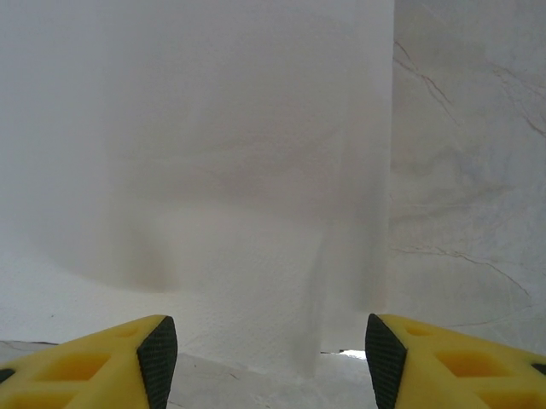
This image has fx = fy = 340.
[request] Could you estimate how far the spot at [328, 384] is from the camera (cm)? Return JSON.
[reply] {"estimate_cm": 18.2}
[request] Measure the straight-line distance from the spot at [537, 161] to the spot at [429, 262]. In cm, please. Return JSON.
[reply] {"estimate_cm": 6.1}
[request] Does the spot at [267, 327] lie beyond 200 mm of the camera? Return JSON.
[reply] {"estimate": false}
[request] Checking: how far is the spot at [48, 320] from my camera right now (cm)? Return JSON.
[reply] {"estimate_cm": 11.1}
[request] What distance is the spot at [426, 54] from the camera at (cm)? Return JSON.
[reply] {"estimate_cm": 13.2}
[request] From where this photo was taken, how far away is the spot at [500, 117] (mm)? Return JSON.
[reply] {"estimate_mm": 136}
